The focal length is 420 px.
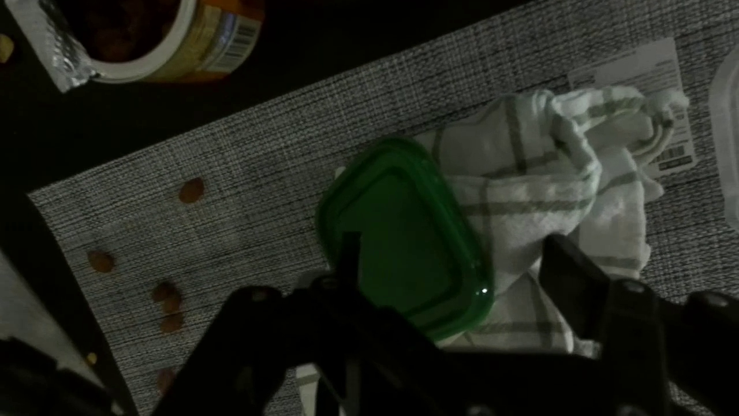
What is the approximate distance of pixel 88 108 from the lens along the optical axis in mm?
250

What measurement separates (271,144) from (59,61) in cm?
9.7

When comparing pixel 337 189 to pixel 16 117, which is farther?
pixel 16 117

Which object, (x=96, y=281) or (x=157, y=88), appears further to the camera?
(x=96, y=281)

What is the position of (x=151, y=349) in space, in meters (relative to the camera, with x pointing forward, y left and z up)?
(0.289, 0.150, -0.095)

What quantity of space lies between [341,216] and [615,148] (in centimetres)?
12.5

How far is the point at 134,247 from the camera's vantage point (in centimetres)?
26.9

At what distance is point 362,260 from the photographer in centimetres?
19.9

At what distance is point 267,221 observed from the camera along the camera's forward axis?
24.6 cm

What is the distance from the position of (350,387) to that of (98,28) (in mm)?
189

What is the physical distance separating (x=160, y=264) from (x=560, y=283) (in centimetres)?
23.4

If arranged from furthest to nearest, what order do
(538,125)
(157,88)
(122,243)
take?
(122,243)
(157,88)
(538,125)

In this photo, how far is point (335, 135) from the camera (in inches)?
8.87

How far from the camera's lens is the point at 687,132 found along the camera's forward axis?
19.4 cm

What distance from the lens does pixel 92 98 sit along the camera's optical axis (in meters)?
0.247

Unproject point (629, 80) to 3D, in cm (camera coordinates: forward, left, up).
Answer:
(19.2, -11.7, 5.9)

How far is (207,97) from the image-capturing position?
0.767ft

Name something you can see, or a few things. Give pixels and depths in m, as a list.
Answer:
- green lid (404, 237): 0.179 m
